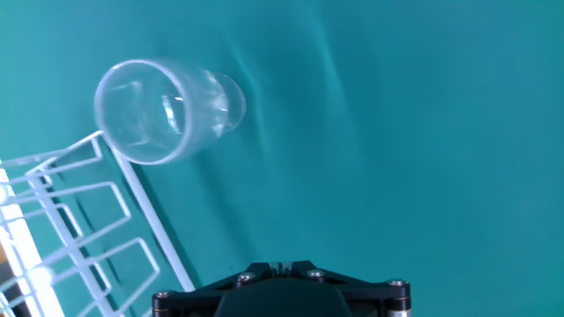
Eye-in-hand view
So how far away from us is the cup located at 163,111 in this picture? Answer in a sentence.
It's roughly 44.1 centimeters from the lens.
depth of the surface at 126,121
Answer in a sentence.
It's roughly 34.5 centimeters from the lens.
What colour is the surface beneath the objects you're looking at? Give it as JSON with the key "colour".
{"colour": "teal"}
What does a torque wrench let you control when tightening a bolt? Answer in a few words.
How much turning force is applied
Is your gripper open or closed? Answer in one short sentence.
The gripper looks closed.
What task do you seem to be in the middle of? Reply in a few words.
Probably placing glassware on a rack
